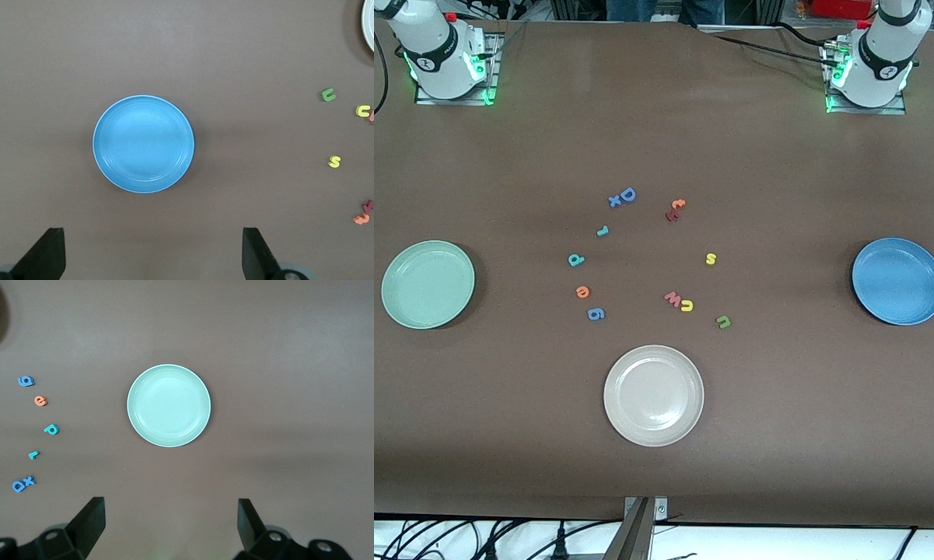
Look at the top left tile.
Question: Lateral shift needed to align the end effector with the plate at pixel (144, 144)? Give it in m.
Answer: 0.049 meters left.

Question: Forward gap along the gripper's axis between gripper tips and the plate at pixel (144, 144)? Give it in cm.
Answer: 44.4 centimeters.

